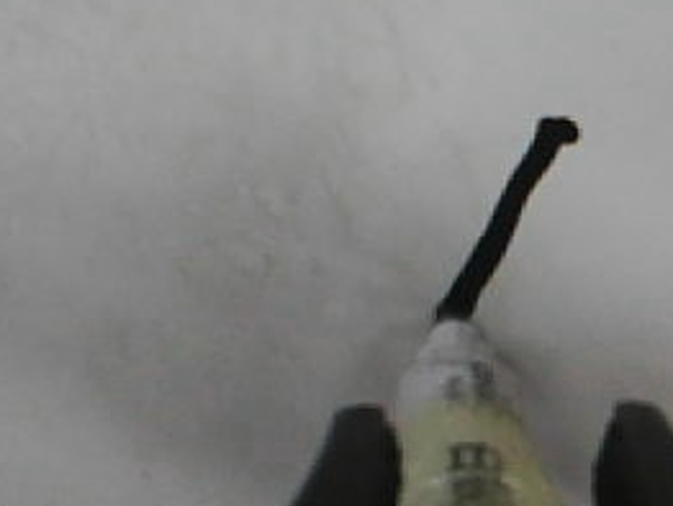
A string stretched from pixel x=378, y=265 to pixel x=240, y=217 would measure 2.4 centimetres.
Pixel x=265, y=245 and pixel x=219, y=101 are 2.3 centimetres apart.
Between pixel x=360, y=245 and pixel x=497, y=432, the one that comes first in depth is pixel x=497, y=432.
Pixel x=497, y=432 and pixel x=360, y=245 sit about 7.7 centimetres from each other.
